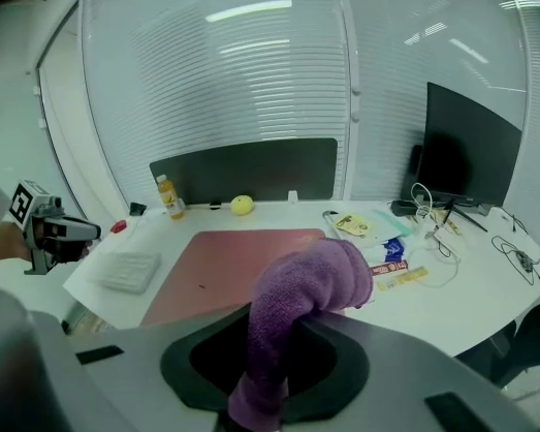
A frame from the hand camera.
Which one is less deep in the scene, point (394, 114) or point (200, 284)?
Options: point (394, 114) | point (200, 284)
point (200, 284)

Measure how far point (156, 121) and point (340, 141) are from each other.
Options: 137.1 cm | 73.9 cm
73.9 cm

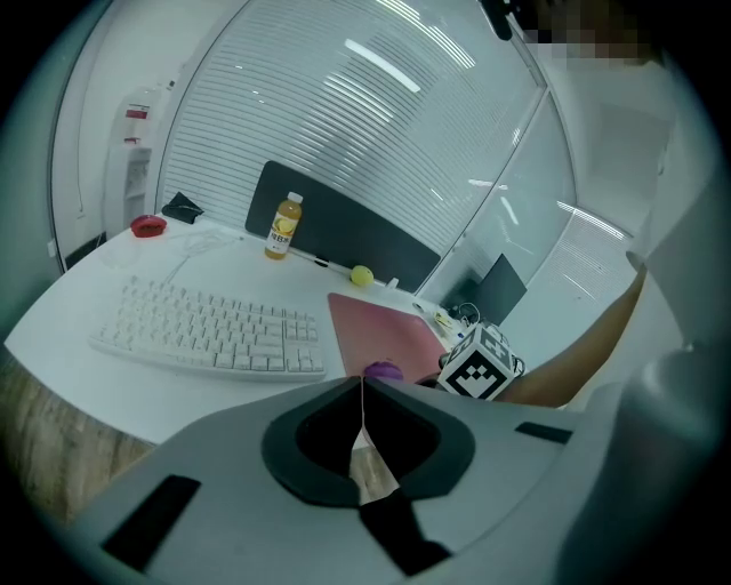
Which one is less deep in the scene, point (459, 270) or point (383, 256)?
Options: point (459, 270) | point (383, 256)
point (383, 256)

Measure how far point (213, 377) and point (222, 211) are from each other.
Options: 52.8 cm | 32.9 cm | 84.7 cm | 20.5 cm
52.8 cm

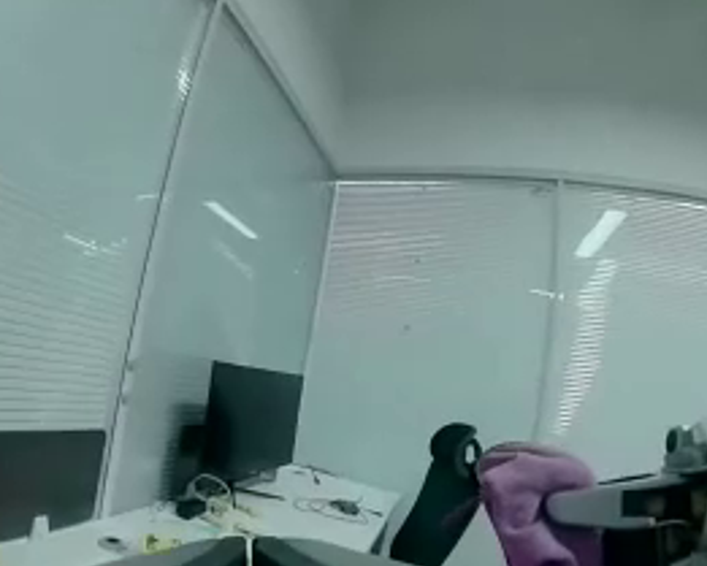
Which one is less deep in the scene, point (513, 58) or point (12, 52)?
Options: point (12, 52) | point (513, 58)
point (12, 52)

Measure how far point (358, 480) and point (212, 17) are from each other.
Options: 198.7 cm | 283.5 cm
198.7 cm

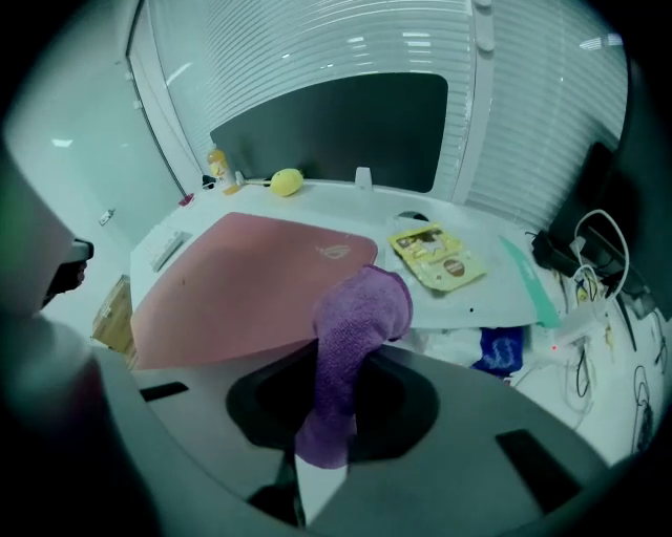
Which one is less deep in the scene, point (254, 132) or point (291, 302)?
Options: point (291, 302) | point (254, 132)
point (291, 302)

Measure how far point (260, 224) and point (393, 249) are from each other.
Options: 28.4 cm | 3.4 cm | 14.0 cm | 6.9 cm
28.4 cm

